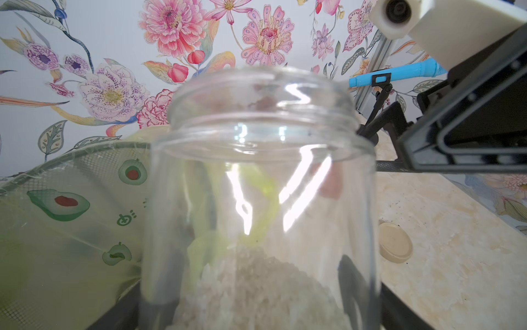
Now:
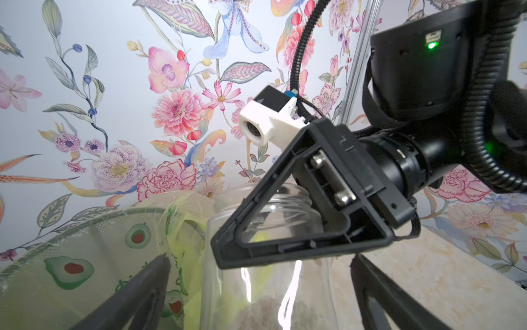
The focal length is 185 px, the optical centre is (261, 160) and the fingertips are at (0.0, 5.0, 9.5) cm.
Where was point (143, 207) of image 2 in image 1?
[132, 141]
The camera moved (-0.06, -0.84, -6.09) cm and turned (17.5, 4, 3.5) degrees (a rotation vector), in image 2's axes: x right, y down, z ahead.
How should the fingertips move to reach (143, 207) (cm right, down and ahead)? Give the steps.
In image 1: (132, 141)
Lens distortion: small
With the camera's turn undone = (132, 141) rotated by (-17.5, -4, -3.5) degrees = (109, 208)
Parallax in x = 109 - 143 = -34 px
Pixels from centre = 109 - 261 = -152 px
Depth = (focal length · move right - pixels from centre · move ahead) / parallax = (185 · (-0.06) - (-152) · (-6.09)) / (-34) = (-11.1 - 925.68) / (-34) = -936.78 / (-34) = 27.6 cm
Right of the camera ≈ -17.5 cm
Down from the camera ≈ 6.5 cm
From the fingertips = (right, down, depth) - fingertips = (-17.5, 6.5, 27.6) - (0.0, 5.0, 9.5) = (-17.5, 1.5, 18.1) cm
Between the fingers? no
